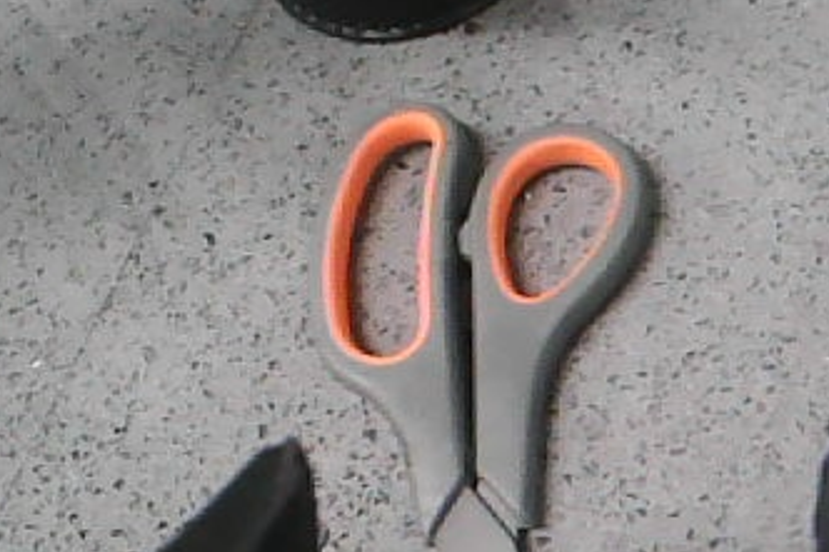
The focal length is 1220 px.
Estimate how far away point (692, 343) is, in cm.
26.2
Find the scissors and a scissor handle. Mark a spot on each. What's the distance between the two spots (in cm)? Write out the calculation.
Scissors: pixel (463, 393), depth ~ 25.7 cm
Scissor handle: pixel (525, 330), depth ~ 25.9 cm
Offset across the image ~ 1.8 cm
Depth offset = 25.9 - 25.7 = 0.2 cm
Distance = sqrt(offset across the image**2 + depth offset**2) = sqrt(1.8**2 + 0.2**2) = 1.8 cm
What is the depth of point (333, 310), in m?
0.272
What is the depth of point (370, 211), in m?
0.294
